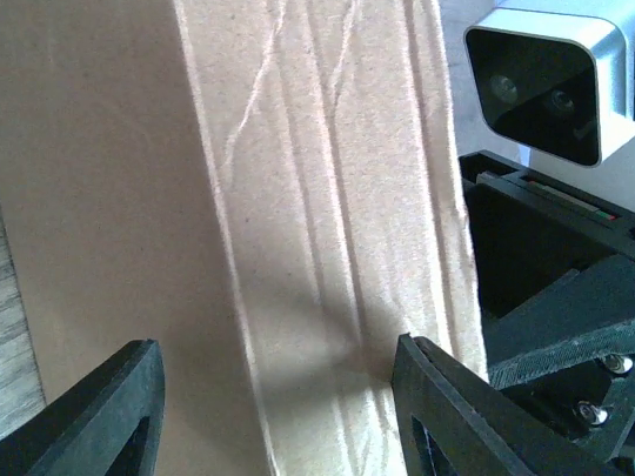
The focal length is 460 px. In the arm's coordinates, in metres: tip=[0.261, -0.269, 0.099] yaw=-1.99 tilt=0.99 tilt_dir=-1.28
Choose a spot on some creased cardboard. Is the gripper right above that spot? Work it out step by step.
Creased cardboard: pixel (213, 93)
Spot straight below the gripper: (279, 365)
Error right in the image ≈ -0.026 m
Error up in the image ≈ 0.050 m
Image right, in the arm's axes = (cos(yaw), sin(yaw)) = (cos(-1.99), sin(-1.99)) = (-0.407, -0.913)
Image up, in the arm's axes = (-sin(yaw), cos(yaw)) = (0.913, -0.407)
Move = error right · image right + error up · image up = -0.026 · (-0.407, -0.913) + 0.050 · (0.913, -0.407) = (0.056, 0.003) m
Goal = tip + move = (0.261, -0.269) + (0.056, 0.003) = (0.317, -0.266) m
Distance to move = √(0.056² + 0.003²) = 0.056 m
Lined up (within 0.02 m)? 0.056 ≥ 0.02, so no
